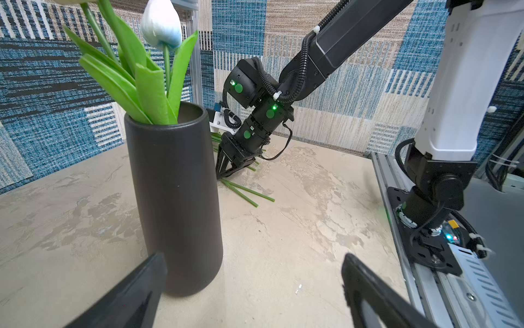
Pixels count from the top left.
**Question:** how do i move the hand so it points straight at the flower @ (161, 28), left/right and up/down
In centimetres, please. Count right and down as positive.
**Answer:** [-7.6, -11.1]

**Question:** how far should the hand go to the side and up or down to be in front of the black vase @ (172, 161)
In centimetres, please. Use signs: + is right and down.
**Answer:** [-6.4, -1.8]

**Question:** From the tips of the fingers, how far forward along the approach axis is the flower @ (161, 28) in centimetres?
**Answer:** 13.1

